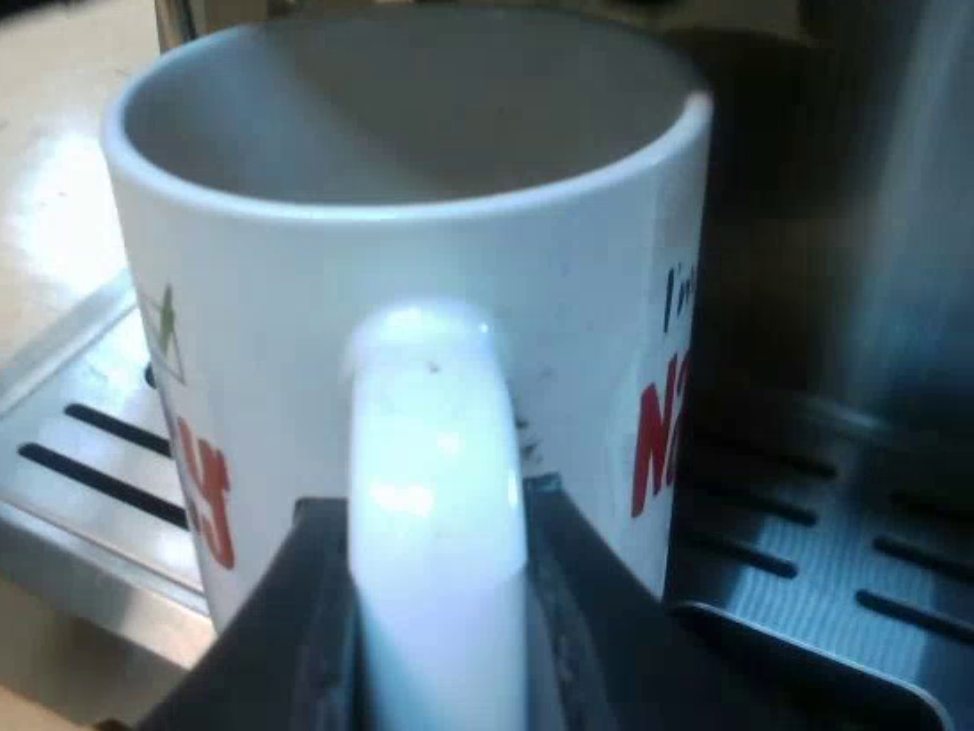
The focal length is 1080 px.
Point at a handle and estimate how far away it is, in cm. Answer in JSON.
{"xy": [438, 536], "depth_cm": 9.7}
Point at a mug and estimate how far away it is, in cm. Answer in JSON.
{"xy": [411, 223], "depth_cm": 12.1}
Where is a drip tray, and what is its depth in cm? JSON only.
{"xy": [36, 554], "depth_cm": 24.8}
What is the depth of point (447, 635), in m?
0.094
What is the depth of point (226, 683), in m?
0.074
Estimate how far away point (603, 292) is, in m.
0.135
